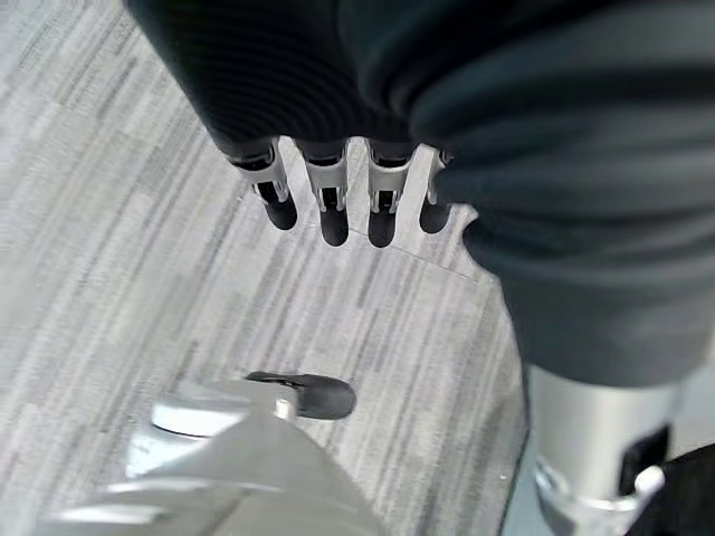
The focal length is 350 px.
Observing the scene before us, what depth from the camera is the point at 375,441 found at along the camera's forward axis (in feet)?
1.71

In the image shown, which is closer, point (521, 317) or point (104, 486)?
point (521, 317)

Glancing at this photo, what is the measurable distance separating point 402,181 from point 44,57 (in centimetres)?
80.8

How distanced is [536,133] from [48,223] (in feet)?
2.42

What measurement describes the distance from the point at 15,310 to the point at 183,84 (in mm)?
683

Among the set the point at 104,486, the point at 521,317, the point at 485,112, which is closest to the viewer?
the point at 485,112

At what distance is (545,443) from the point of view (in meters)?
0.09

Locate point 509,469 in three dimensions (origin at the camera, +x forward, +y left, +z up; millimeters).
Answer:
(528, -216, -277)

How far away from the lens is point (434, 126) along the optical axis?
60 mm

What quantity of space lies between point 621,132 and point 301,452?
0.743 ft

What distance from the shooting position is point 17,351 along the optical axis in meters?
0.52

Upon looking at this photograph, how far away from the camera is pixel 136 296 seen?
0.55m

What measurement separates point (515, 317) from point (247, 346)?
525mm

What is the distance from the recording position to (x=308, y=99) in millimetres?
76

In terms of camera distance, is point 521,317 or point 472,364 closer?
point 521,317

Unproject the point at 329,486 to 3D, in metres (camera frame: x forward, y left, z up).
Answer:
(0.189, 0.020, -0.108)

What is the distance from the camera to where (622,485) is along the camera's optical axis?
0.259ft

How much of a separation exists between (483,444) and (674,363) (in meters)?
0.54

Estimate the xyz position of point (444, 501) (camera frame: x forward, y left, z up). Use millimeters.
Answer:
(514, -114, -317)

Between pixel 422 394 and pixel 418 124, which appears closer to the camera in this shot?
pixel 418 124

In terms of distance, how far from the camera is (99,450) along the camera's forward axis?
506mm

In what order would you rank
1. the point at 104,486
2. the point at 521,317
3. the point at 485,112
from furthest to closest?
1. the point at 104,486
2. the point at 521,317
3. the point at 485,112

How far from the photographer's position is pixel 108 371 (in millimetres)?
527
